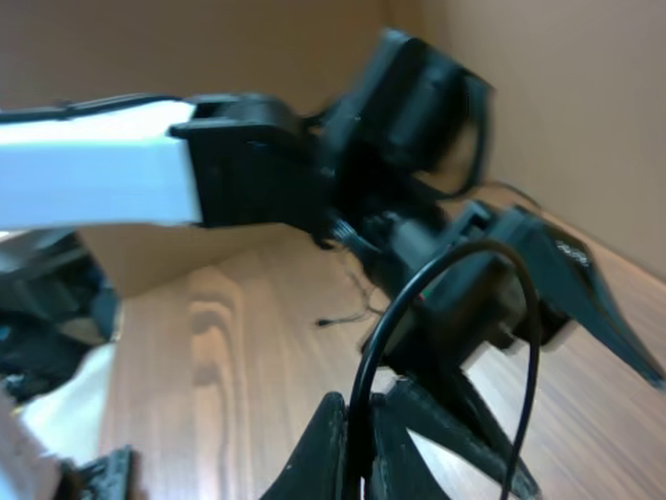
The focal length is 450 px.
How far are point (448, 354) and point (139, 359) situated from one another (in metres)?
0.684

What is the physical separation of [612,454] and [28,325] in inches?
92.05

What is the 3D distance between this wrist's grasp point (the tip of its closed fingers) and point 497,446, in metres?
0.152

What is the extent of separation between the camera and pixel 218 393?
2.150 feet

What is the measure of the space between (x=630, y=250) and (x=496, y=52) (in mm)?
387

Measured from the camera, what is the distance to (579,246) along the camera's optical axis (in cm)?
21.2

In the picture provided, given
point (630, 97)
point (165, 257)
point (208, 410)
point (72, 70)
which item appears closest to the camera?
point (630, 97)

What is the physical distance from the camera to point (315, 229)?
25.5 centimetres

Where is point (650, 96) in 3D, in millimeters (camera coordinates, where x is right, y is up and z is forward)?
(368, 178, 497)

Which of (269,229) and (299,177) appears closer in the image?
(299,177)

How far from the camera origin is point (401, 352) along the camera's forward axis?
8.99 inches

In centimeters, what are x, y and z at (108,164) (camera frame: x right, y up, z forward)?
(-11.0, 4.2, 22.7)

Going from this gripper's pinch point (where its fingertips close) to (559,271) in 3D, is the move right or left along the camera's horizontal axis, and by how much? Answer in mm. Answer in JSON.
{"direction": "right", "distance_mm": 87}

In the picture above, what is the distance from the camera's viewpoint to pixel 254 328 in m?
0.748

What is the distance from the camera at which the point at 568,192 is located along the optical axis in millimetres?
701

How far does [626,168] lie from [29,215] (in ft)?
2.108

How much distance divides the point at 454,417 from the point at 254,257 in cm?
73.6

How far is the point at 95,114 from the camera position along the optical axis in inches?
9.39

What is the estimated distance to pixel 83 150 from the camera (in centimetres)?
22.3

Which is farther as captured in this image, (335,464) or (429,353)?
(429,353)

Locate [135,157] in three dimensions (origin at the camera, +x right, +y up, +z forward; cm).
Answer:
(-9.7, 4.5, 22.6)

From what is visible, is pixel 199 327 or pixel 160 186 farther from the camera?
pixel 199 327

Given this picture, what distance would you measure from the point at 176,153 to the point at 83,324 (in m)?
2.294

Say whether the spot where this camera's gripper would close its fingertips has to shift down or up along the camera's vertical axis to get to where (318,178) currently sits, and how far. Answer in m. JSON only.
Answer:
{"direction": "up", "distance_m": 0.072}

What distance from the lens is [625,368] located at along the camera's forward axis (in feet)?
1.637

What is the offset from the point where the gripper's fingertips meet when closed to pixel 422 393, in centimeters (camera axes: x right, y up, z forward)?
(3.8, -3.5, 12.2)

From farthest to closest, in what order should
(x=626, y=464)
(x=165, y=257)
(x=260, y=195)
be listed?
(x=165, y=257)
(x=626, y=464)
(x=260, y=195)
